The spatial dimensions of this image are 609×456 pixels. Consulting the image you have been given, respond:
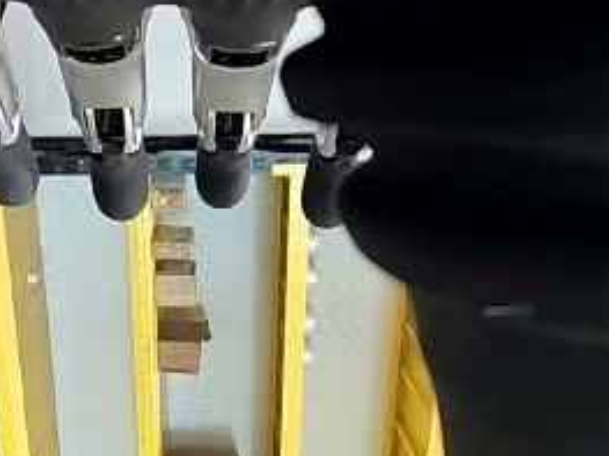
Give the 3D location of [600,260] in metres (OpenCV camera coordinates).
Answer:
(0.023, 0.003, 0.064)

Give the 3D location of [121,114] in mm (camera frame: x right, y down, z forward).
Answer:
(-41, -25, 163)

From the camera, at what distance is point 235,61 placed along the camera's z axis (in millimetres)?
150

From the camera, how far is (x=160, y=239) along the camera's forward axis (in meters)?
1.40

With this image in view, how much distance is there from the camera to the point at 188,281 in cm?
141.0

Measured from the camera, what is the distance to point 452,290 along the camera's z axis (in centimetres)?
7.0

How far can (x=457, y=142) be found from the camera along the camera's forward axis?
6.7 cm

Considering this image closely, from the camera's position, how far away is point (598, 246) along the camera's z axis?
2.51 inches

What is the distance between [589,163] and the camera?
6.3cm

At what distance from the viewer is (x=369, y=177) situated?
0.252ft

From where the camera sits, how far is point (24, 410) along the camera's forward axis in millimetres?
1337
